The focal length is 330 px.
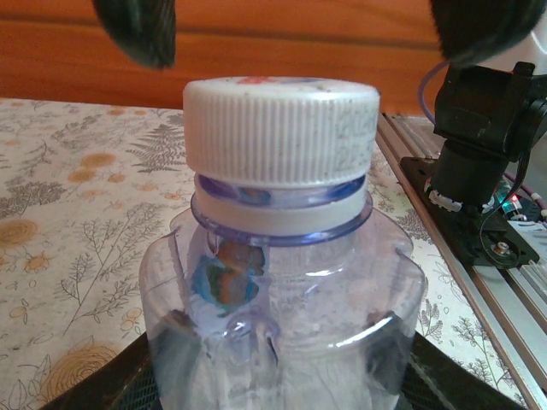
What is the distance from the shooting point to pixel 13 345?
0.673 feet

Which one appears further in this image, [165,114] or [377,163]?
[165,114]

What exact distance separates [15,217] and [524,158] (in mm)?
470

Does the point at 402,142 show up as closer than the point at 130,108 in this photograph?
Yes

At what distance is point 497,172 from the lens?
1.031ft

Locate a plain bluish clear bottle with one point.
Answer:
(283, 290)

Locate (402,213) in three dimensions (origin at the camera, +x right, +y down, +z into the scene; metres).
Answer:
(0.139, 0.009, 0.360)

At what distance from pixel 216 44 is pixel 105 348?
0.508 metres

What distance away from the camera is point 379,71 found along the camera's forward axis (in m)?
0.595

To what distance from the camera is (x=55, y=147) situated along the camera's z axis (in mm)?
433

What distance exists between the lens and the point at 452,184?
335mm

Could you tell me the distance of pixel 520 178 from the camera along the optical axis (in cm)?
32.7

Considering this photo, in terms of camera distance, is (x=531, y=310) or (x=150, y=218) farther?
(x=150, y=218)

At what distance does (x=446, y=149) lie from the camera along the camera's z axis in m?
0.336

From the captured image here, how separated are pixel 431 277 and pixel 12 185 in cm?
42.6

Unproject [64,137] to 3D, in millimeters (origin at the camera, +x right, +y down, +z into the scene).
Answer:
(-291, -94, 459)

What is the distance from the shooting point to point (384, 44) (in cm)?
57.1

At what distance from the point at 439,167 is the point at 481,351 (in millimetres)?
187

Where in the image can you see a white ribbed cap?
(283, 128)
